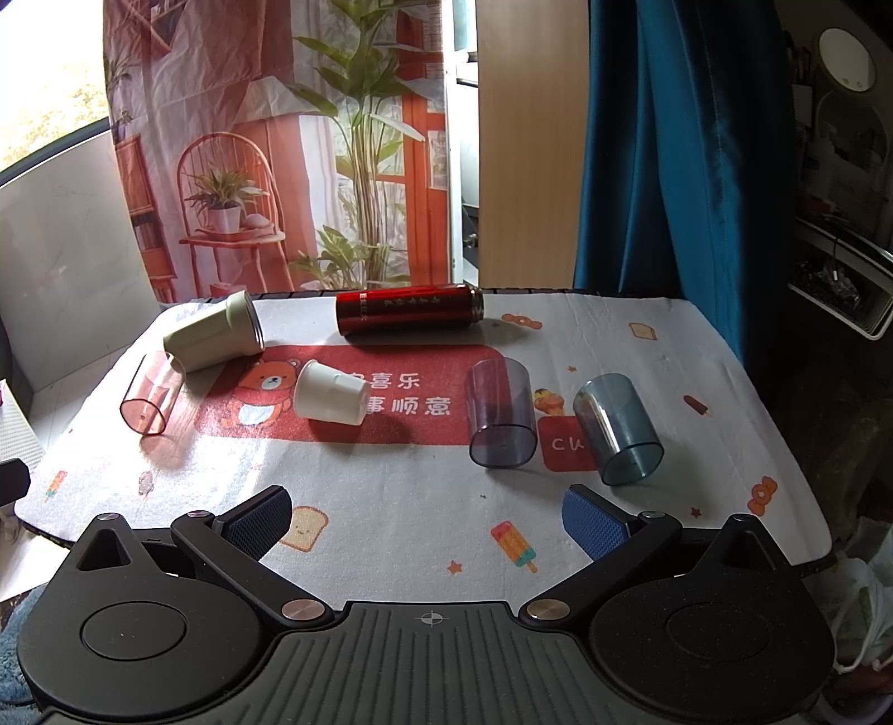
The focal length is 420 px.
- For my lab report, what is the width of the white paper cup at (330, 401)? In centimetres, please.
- 7.6 centimetres
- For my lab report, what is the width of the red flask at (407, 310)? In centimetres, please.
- 5.7 centimetres
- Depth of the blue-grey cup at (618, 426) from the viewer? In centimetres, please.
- 34.5 centimetres
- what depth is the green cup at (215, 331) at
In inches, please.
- 19.3 inches
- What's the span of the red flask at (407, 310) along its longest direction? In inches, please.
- 7.7 inches
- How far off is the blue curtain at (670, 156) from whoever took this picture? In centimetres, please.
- 46.1 centimetres
